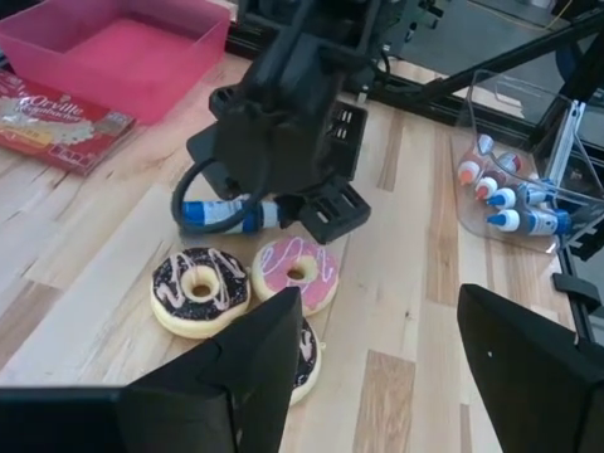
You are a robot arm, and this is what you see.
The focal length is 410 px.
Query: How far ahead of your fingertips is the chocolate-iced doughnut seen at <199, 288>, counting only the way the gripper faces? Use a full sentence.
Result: The axial distance from the jaws to the chocolate-iced doughnut seen at <199, 288> is 21 cm.
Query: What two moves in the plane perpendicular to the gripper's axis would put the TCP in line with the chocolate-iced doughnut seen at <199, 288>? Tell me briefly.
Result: You'd move 14 cm left and 11 cm down.
